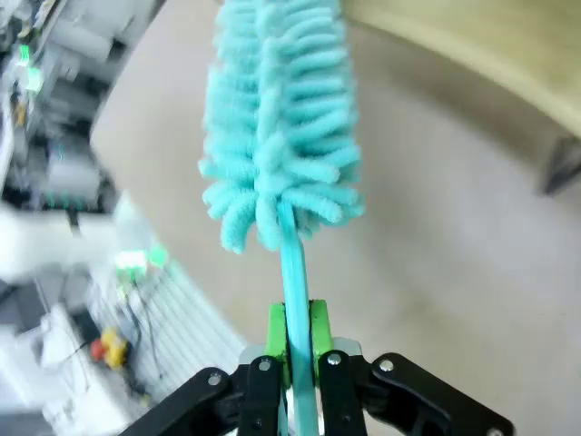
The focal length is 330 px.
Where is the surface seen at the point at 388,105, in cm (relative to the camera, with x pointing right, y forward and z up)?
(12.3, 36.0, 14.5)

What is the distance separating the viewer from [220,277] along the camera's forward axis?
43.3 cm

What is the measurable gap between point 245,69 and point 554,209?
0.983 ft

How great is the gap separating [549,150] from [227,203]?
0.313 metres

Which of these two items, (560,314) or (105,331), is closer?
(560,314)

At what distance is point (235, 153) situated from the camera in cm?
14.0

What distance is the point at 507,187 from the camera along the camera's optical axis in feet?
0.899

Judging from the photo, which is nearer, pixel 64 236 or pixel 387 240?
pixel 387 240

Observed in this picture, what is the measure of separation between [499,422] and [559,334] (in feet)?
0.870

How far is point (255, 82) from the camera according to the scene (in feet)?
0.455

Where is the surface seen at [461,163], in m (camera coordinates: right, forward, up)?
(0.184, 0.305, 0.068)

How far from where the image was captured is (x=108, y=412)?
61.3 cm

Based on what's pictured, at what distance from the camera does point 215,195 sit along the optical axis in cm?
14.2

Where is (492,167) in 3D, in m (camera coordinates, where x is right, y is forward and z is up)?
(0.210, 0.284, 0.061)

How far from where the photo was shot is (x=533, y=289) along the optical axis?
24.9 centimetres

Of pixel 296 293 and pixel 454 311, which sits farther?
pixel 454 311

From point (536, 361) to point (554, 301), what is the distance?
0.200ft

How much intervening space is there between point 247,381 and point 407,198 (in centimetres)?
29.2

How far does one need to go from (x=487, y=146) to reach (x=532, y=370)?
0.231 m

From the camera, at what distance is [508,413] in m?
0.241

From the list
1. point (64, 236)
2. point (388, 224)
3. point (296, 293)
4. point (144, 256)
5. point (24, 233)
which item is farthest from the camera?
point (144, 256)

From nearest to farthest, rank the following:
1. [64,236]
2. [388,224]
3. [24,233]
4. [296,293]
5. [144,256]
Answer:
[296,293] → [388,224] → [24,233] → [64,236] → [144,256]

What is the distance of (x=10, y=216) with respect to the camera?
414 millimetres
